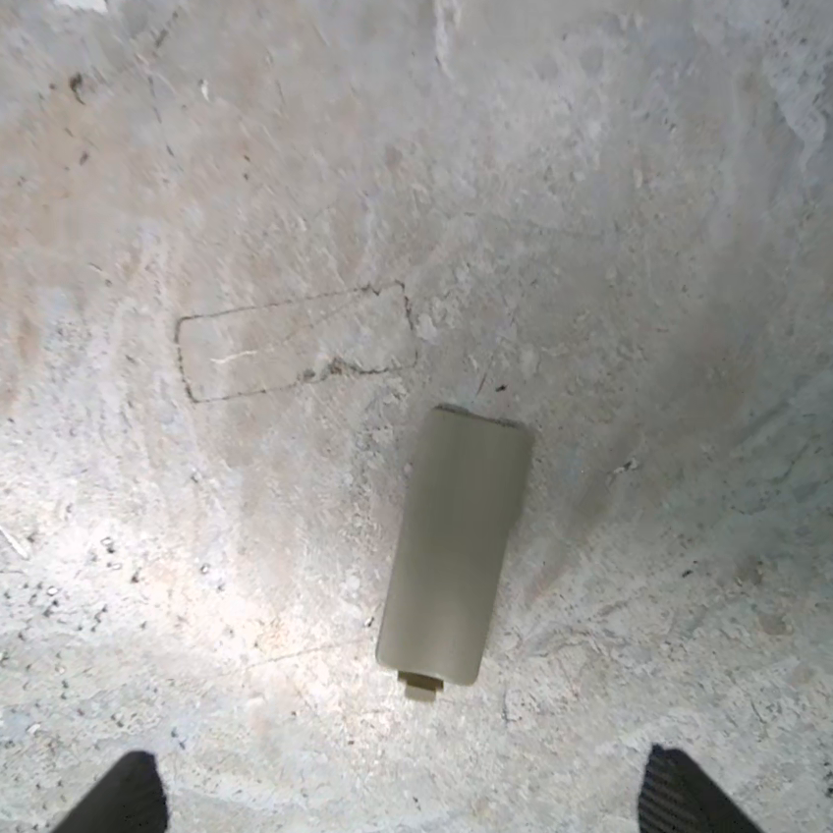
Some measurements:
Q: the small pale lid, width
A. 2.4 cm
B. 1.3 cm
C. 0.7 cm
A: A
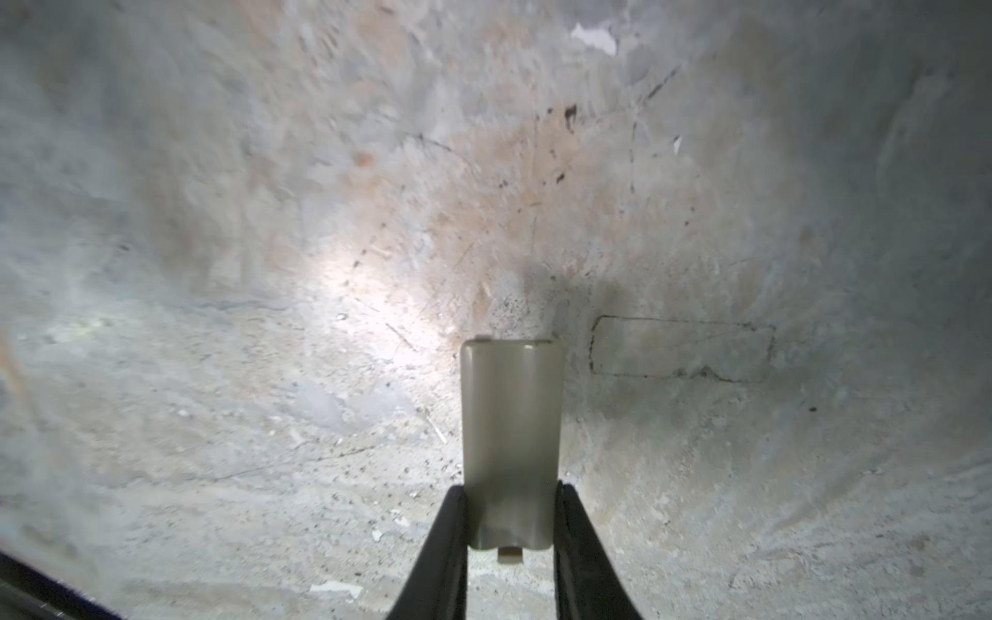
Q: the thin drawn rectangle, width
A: 1.7 cm
